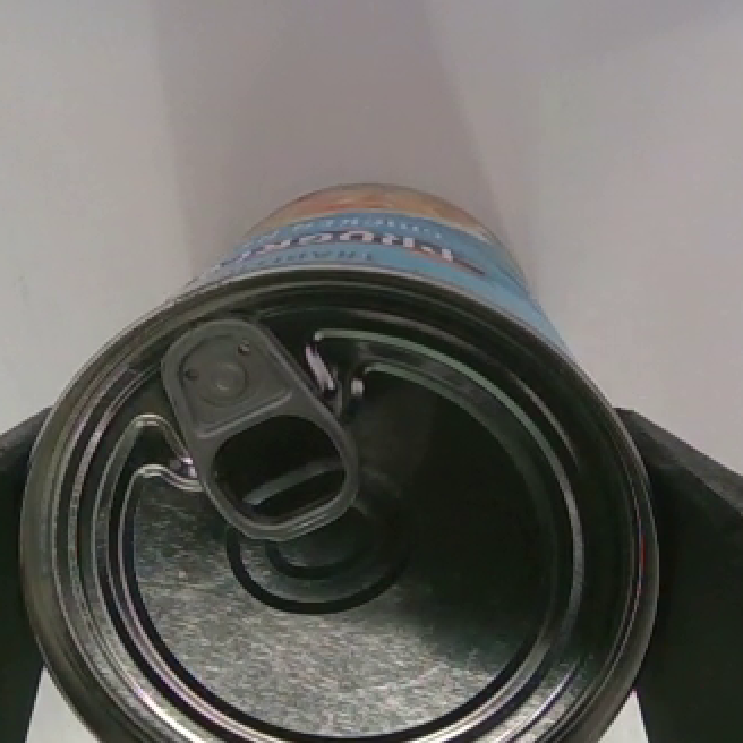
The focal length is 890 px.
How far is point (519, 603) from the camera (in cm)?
12.0
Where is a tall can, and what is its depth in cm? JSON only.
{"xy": [338, 562], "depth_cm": 12.1}
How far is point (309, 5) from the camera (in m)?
0.206
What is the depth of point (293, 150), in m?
0.214
